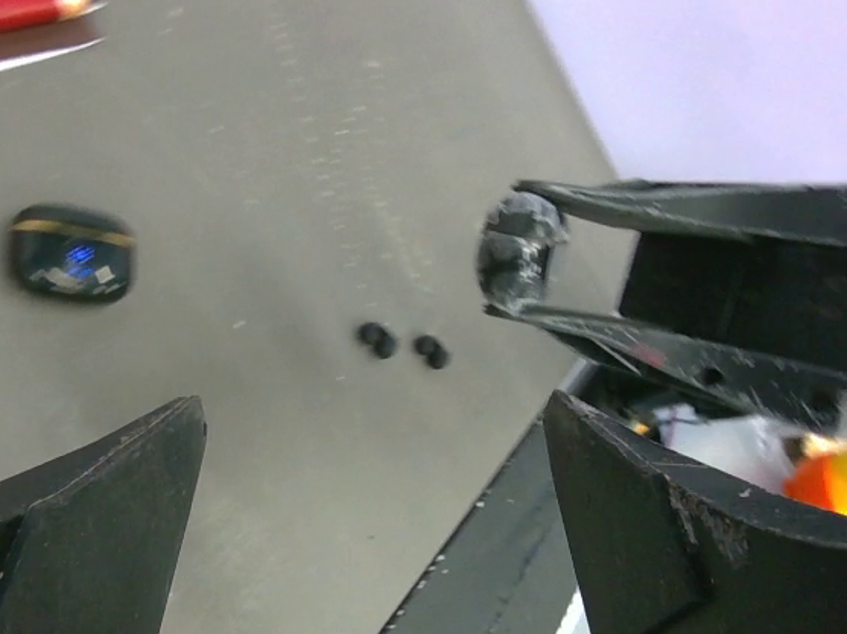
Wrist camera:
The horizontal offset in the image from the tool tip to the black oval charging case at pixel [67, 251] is 13.5 cm left.
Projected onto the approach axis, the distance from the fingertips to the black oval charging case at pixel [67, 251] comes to 11.4 cm.
